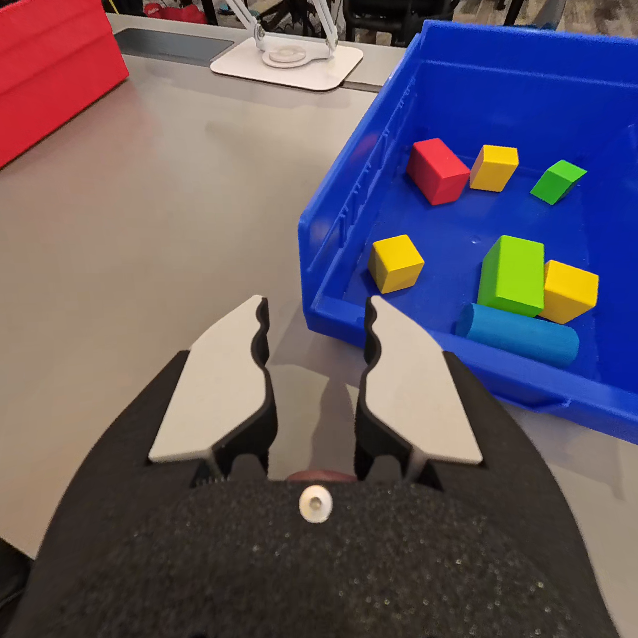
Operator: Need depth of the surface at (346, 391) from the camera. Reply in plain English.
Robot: Looks like 18.3 centimetres.
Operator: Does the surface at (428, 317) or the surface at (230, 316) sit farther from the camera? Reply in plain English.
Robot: The surface at (428, 317) is deeper.
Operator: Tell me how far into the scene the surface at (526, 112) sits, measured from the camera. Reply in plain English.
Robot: It's about 25.9 centimetres away.
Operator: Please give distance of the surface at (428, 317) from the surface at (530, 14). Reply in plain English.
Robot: About 418.4 centimetres, straight-line.
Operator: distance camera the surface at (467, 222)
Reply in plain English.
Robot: It's 25.7 centimetres away.
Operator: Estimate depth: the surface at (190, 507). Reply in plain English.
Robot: About 4.9 centimetres.
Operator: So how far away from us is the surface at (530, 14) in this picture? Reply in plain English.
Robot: Around 254.2 centimetres.
